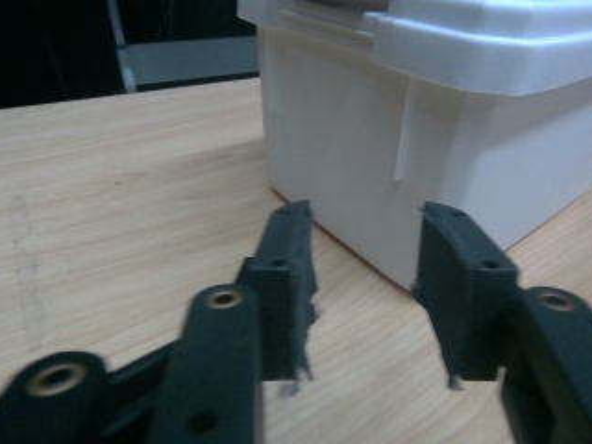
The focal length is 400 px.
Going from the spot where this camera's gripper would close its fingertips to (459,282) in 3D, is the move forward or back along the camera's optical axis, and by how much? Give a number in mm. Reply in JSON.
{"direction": "back", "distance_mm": 35}

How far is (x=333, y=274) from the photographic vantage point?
231 millimetres

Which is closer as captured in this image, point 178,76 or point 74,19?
point 74,19

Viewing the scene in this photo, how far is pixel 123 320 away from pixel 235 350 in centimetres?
16.5

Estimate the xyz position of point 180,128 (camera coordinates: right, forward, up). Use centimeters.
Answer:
(-11.1, 39.8, 9.0)

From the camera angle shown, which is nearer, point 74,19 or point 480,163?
point 480,163

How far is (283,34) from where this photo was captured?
0.725ft

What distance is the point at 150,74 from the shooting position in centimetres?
166.5

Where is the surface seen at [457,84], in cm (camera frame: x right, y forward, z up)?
(5.8, 13.8, 4.9)

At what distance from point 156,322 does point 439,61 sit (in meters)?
0.173

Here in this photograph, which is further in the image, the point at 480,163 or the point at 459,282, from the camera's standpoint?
the point at 480,163

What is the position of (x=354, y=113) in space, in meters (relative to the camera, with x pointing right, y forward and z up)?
(0.029, 0.198, 0.054)

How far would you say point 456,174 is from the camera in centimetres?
16.8

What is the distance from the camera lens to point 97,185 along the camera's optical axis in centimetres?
31.0

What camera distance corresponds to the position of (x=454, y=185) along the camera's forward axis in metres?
0.171

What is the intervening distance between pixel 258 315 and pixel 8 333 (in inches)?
7.33

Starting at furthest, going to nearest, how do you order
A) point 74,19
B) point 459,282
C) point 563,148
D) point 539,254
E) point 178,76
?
point 178,76 > point 74,19 > point 539,254 > point 563,148 > point 459,282

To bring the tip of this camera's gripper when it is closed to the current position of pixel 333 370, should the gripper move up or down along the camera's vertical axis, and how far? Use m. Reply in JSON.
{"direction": "down", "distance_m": 0.059}

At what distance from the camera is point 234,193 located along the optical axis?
0.996ft

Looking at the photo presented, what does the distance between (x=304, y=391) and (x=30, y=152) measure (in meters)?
0.315

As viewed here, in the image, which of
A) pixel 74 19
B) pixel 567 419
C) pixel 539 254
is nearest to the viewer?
pixel 567 419

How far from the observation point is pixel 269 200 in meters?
0.296

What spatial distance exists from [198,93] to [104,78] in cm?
131.2

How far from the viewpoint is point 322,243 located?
0.256 metres

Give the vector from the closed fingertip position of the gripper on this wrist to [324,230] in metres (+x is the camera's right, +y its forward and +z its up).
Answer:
(0.000, 0.154, 0.002)

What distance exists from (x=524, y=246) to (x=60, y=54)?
1652mm

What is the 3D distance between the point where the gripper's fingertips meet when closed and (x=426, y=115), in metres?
0.082
